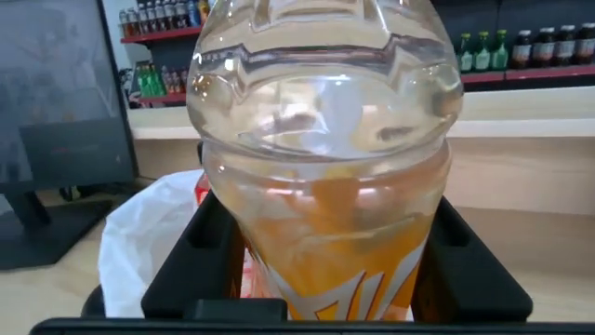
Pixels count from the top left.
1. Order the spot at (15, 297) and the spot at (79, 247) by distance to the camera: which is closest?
the spot at (15, 297)
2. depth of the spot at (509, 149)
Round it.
about 0.39 m
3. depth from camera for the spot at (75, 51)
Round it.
about 0.41 m
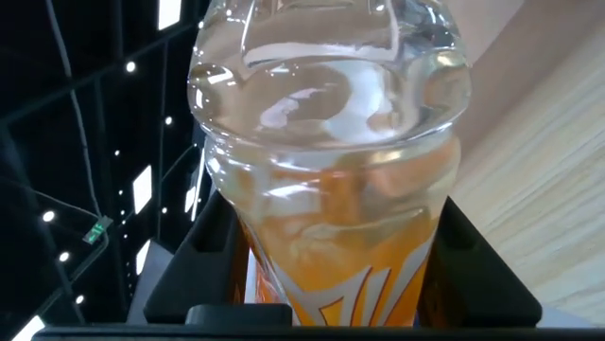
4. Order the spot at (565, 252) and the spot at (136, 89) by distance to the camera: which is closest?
the spot at (565, 252)
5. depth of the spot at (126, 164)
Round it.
about 2.88 m
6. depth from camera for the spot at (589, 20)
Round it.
about 0.20 m
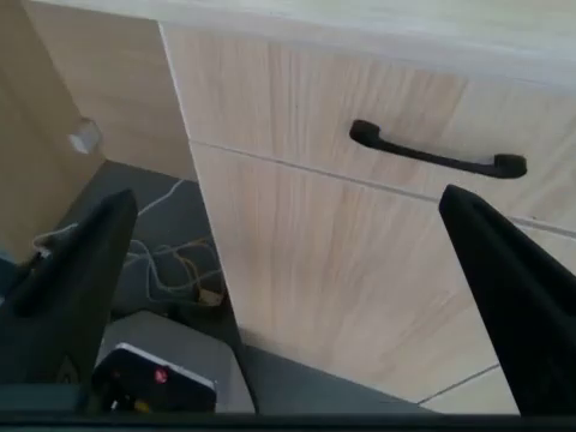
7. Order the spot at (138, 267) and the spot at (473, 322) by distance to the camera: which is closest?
the spot at (473, 322)
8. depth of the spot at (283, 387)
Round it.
about 0.99 m
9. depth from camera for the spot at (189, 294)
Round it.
about 1.08 m
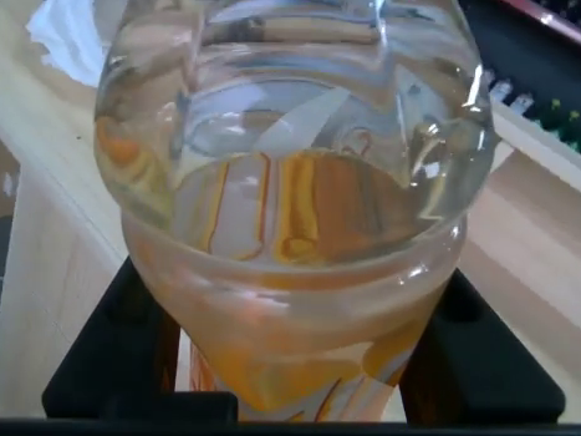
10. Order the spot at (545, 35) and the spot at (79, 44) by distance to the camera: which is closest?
the spot at (79, 44)
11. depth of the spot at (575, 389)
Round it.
about 0.46 m
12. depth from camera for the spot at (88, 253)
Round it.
about 0.30 m
